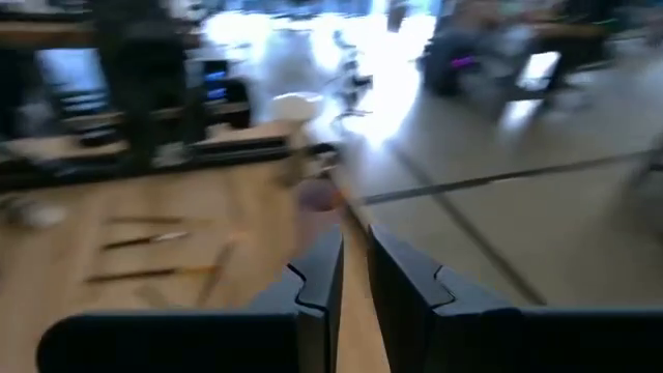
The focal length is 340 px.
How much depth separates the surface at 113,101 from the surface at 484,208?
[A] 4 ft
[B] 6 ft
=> [B] 6 ft
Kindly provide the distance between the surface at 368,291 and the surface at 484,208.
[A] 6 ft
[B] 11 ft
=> [A] 6 ft
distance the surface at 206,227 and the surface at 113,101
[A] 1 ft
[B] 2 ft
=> [A] 1 ft
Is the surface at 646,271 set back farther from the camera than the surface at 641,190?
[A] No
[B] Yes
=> [A] No
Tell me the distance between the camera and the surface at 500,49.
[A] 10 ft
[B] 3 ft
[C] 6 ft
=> [A] 10 ft
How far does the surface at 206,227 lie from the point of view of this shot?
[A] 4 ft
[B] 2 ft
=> [B] 2 ft
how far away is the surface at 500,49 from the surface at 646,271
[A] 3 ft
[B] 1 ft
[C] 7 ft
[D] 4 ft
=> [C] 7 ft
